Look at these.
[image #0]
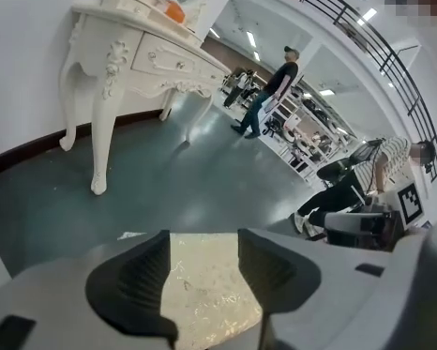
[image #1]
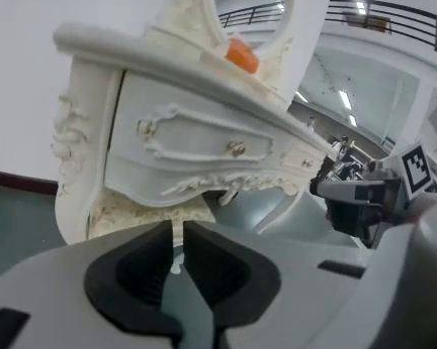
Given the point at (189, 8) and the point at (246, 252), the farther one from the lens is the point at (189, 8).
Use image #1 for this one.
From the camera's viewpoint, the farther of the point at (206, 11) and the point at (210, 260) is the point at (206, 11).
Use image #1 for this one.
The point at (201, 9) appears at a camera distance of three hundred sixty millimetres.
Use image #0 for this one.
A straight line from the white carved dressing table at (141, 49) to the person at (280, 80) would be two thousand three hundred forty-four millimetres long.
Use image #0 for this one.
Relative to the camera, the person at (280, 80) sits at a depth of one thousand nine hundred twenty millimetres.
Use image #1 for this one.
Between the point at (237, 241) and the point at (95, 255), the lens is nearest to the point at (95, 255).
